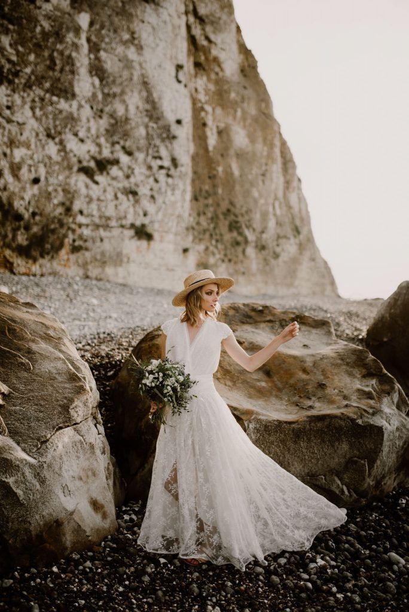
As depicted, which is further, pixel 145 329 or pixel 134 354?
pixel 145 329

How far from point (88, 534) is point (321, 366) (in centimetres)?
343

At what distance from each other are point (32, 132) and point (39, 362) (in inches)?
401

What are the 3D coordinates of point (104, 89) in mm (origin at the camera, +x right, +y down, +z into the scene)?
(-3037, -6554, 14039)

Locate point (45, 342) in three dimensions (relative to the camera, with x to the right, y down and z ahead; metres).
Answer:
(-1.63, 0.37, 4.74)

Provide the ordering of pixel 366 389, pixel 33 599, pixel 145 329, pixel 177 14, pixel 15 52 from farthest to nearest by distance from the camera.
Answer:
1. pixel 177 14
2. pixel 15 52
3. pixel 145 329
4. pixel 366 389
5. pixel 33 599

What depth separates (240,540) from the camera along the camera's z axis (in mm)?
4039

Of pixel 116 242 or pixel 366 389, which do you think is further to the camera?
pixel 116 242

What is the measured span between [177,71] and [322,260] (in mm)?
10195

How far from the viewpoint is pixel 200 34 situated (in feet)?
55.3

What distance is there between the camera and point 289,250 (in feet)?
64.4

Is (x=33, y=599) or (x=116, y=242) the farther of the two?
(x=116, y=242)

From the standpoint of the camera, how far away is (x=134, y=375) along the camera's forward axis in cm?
416

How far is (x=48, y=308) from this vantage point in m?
9.73

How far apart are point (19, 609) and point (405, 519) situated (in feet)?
12.6

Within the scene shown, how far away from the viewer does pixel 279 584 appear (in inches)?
152

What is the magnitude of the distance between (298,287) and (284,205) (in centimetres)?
354

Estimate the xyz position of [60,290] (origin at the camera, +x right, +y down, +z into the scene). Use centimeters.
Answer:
(-357, -38, 1145)

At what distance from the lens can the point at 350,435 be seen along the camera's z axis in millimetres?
5047

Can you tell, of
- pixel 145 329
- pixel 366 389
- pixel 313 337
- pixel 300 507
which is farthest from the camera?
pixel 145 329

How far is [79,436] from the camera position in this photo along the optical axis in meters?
4.27

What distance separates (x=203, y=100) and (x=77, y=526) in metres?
16.1

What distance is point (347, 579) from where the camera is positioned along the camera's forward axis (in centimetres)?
399
